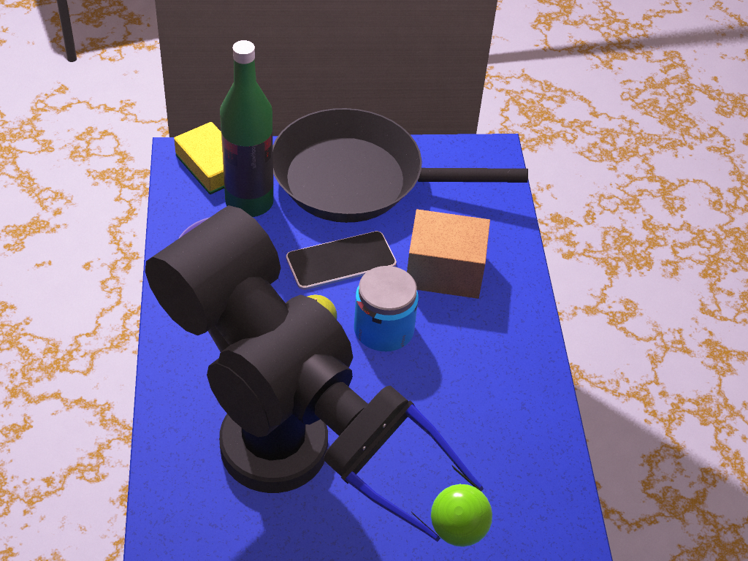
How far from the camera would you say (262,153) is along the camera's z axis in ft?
5.765

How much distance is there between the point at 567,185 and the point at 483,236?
1.547 metres

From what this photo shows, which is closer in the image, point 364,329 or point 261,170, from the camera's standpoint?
point 364,329

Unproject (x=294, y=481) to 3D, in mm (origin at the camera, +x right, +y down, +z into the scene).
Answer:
(-101, 257, 1522)

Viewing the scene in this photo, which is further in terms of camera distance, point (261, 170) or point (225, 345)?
point (261, 170)

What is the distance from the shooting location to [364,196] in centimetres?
188.6

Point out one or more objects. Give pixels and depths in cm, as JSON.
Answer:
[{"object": "sponge", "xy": [202, 155], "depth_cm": 187.5}, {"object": "phone", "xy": [339, 260], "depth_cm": 179.0}]

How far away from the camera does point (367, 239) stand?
1.820 metres

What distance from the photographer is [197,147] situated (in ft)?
6.188

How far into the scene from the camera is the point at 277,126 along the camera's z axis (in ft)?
7.922

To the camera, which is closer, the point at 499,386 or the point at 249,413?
the point at 249,413

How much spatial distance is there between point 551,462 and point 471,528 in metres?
0.340

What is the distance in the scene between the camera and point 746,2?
3.818m

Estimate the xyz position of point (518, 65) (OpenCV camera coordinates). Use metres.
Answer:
(0.431, -0.642, 3.551)

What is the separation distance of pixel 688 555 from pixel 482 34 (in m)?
1.175

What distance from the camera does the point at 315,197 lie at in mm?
1878

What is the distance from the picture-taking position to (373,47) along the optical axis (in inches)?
89.67

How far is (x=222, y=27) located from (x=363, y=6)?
0.266 meters
